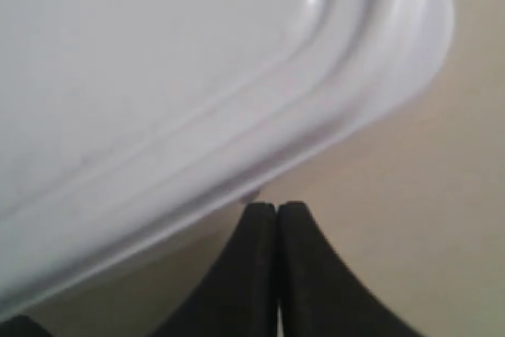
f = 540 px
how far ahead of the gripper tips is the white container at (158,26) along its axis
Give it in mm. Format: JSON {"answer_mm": 53}
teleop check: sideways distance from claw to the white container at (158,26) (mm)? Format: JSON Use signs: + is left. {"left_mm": 33}
